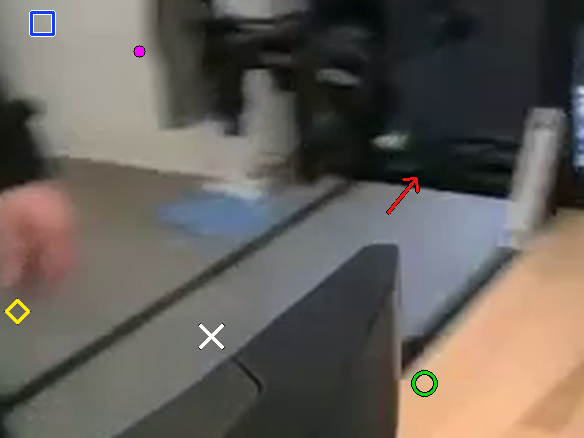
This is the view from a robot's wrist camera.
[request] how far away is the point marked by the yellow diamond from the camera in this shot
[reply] 2.91 m
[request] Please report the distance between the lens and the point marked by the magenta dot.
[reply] 3.59 m
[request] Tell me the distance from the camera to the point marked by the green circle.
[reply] 0.68 m
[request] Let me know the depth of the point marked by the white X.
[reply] 2.60 m
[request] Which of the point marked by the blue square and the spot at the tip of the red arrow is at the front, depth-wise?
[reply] the spot at the tip of the red arrow
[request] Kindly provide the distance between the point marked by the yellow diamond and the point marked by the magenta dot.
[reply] 1.17 m
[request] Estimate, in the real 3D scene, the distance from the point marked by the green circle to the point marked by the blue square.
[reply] 3.43 m
